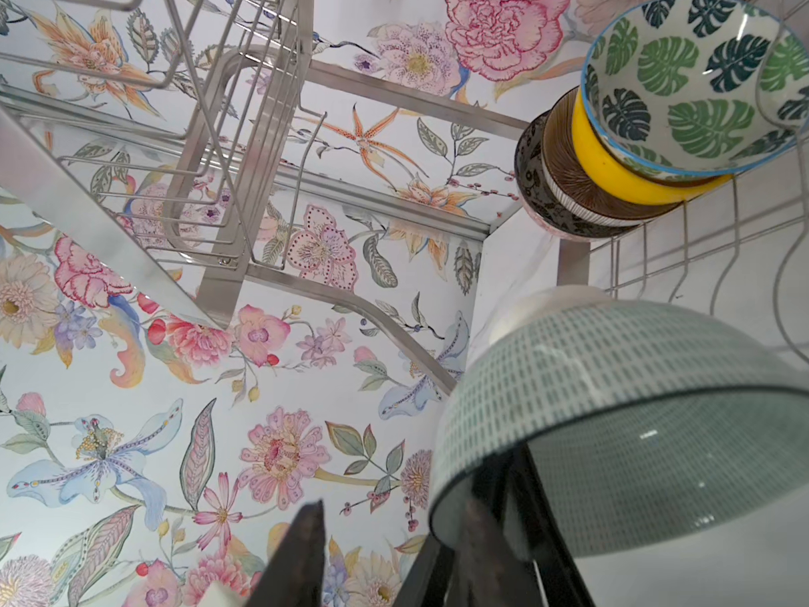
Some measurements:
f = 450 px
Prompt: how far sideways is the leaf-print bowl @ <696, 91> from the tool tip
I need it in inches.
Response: right 8.0 in

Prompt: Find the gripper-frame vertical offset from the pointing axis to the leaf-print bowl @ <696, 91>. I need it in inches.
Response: up 2.2 in

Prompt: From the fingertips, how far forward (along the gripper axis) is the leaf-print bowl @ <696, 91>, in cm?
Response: approx. 25.9 cm

